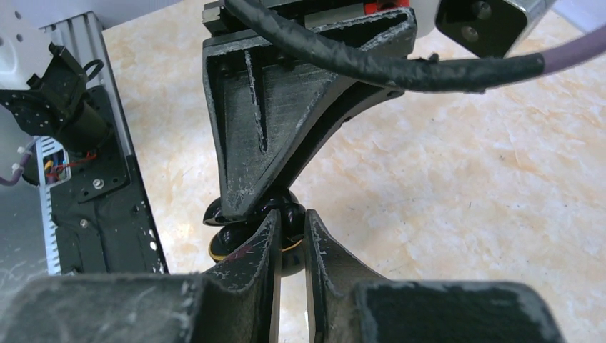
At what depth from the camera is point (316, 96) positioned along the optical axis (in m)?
0.139

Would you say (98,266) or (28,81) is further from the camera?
(98,266)

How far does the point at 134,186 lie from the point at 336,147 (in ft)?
0.914

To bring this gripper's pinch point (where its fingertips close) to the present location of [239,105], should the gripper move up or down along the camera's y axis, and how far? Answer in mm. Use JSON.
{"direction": "up", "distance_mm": 55}

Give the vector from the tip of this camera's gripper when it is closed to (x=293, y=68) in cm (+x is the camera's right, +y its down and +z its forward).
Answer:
(-0.1, -7.2, 0.2)

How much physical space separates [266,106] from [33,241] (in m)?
0.418

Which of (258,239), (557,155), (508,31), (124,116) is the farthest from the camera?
(124,116)

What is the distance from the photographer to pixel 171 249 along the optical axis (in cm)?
37.7

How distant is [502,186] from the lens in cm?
38.3

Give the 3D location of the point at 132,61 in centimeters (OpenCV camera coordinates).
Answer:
(-29.4, -19.4, 52.7)

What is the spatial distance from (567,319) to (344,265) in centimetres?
37.3

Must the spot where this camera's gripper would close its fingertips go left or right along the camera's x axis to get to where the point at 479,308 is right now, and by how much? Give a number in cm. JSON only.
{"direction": "right", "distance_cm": 2.3}

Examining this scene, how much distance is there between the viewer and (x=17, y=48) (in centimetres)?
29.2

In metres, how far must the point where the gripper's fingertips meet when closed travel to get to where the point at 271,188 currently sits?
0.020

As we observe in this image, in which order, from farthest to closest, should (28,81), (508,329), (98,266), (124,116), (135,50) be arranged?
(135,50)
(124,116)
(98,266)
(28,81)
(508,329)

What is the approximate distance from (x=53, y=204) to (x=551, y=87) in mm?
714

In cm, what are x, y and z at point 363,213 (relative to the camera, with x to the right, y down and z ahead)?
(7.4, 4.9, 38.0)

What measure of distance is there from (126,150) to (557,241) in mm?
567

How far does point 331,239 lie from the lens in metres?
0.104

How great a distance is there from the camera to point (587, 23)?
0.490m

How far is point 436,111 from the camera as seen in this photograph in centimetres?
43.9

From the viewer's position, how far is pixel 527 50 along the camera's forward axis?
1.568ft

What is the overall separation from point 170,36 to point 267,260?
578mm

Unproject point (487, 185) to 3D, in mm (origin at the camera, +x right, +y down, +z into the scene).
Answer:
(232, 15, 385)

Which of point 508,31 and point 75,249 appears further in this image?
point 75,249

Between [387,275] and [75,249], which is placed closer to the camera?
[387,275]

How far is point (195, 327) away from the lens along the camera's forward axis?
33mm
